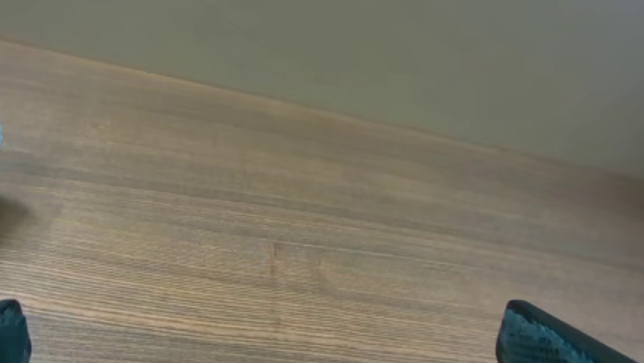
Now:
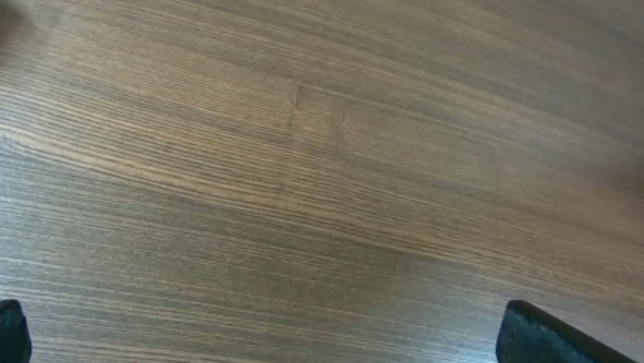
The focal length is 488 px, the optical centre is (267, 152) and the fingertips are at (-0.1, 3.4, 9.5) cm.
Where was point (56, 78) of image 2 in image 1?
[58, 252]
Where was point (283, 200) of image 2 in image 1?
[282, 332]
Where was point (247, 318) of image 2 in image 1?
out of view
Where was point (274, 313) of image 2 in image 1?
out of view
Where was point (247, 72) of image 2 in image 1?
[227, 236]
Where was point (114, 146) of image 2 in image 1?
[114, 300]
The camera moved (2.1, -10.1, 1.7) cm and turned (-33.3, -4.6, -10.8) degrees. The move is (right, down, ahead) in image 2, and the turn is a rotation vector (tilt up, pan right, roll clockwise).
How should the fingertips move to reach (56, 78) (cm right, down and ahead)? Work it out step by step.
Same point in image 1: (58, 252)
Lens distortion: small
Corrected for the turn = (58, 252) rotated by (33.3, 4.6, 10.8) degrees = (102, -80)
Disparity in y = -80 - 78 = -158 px
Pixels from centre = -80 - 152 = -232 px
Depth = (focal length * move down - pixels from centre * move ahead) / disparity = (488 * (-10.1) - (-232) * 1.7) / (-158) = (-4928.8 - (-394.4)) / (-158) = -4534.4 / (-158) = 28.7 cm
Right of the camera = (x - centre x) * depth / focal length = (56 - 267) * 28.7 / 488 = -12.4 cm
Down from the camera = (y - centre y) * depth / focal length = (78 - 152) * 28.7 / 488 = -4.4 cm
From the fingertips = (right, down, depth) - fingertips = (-12.4, -4.4, 28.7) - (-0.1, 3.4, 9.5) = (-12.3, -7.8, 19.2) cm
Would closing now pinch that exact spot? no
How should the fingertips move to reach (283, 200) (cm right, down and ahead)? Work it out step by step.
Same point in image 1: (282, 332)
Lens distortion: small
Corrected for the turn = (282, 332) rotated by (33.3, 4.6, 10.8) degrees = (315, 44)
Disparity in y = 44 - 200 = -156 px
Pixels from centre = 44 - 152 = -108 px
Depth = (focal length * move down - pixels from centre * move ahead) / disparity = (488 * (-10.1) - (-108) * 1.7) / (-156) = (-4928.8 - (-183.6)) / (-156) = -4745.2 / (-156) = 30.4 cm
Right of the camera = (x - centre x) * depth / focal length = (283 - 267) * 30.4 / 488 = 1.0 cm
Down from the camera = (y - centre y) * depth / focal length = (200 - 152) * 30.4 / 488 = 3.0 cm
From the fingertips = (right, down, depth) - fingertips = (1.0, 3.0, 30.4) - (-0.1, 3.4, 9.5) = (1.1, -0.4, 20.9) cm
Would closing now pinch that exact spot? no
